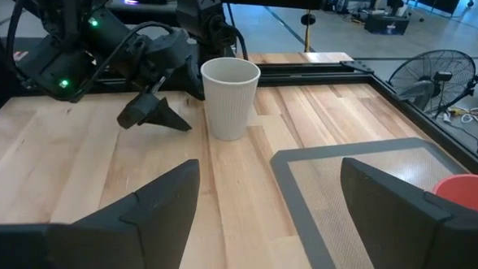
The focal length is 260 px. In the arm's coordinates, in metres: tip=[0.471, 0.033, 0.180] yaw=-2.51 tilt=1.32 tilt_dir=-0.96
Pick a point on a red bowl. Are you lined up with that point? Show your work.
Red bowl: pixel (477, 192)
Where the gripper would land if it went straight down: below the picture
Gap right in the picture ≈ 0.255 m
Gap up in the picture ≈ 0.117 m
Picture right, in the arm's axes = (cos(yaw), sin(yaw)) = (cos(-2.51), sin(-2.51)) = (-0.807, -0.590)
Picture up, in the arm's axes = (-sin(yaw), cos(yaw)) = (0.590, -0.807)
Move = gap right * picture right + gap up * picture up = 0.255 * (-0.807, -0.590) + 0.117 * (0.590, -0.807) = (-0.137, -0.245) m
Goal = tip + move = (0.471, 0.033) + (-0.137, -0.245) = (0.334, -0.212) m
Length of the move = sqrt((-0.137)^2 + (-0.245)^2) = 0.281 m
Lined up (within 0.02 m)? 0.281 >= 0.02, so no
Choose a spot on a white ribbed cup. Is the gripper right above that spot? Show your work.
White ribbed cup: pixel (230, 98)
Where the gripper would land if it went straight down: below the picture
Gap right in the picture ≈ -0.026 m
Gap up in the picture ≈ 0.237 m
Picture right, in the arm's axes = (cos(yaw), sin(yaw)) = (cos(-2.51), sin(-2.51)) = (-0.807, -0.590)
Picture up, in the arm's axes = (-sin(yaw), cos(yaw)) = (0.590, -0.807)
Move = gap right * picture right + gap up * picture up = -0.026 * (-0.807, -0.590) + 0.237 * (0.590, -0.807) = (0.161, -0.176) m
Goal = tip + move = (0.471, 0.033) + (0.161, -0.176) = (0.632, -0.143) m
Length of the move = sqrt(0.161^2 + (-0.176)^2) = 0.239 m
Lined up (within 0.02 m)? 0.239 >= 0.02, so no
